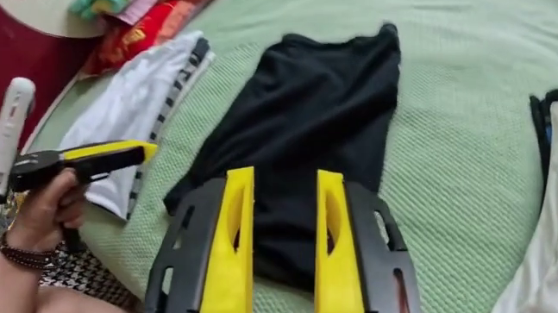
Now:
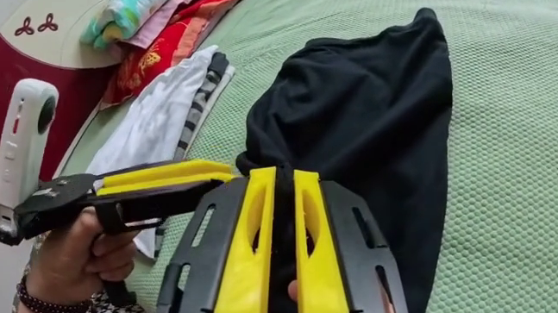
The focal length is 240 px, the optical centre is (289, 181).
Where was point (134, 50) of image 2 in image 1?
[119, 25]
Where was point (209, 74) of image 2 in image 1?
[191, 57]
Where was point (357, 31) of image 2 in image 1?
[328, 35]
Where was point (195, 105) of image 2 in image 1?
[176, 84]
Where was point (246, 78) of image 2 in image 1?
[224, 64]
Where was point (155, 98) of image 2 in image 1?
[139, 74]
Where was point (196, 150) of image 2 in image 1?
[172, 124]
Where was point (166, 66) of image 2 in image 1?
[149, 44]
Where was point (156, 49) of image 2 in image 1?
[142, 27]
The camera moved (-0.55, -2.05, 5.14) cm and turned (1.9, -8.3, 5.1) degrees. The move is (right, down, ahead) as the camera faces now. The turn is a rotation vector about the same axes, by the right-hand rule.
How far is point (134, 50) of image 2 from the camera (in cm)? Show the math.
Same point in image 1: (119, 25)
Lens distortion: too large to triangulate
Depth by eye ≈ 64.5 cm
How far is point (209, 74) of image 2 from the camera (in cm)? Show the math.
Same point in image 1: (191, 57)
Lens distortion: too large to triangulate
Depth by eye ≈ 40.4 cm
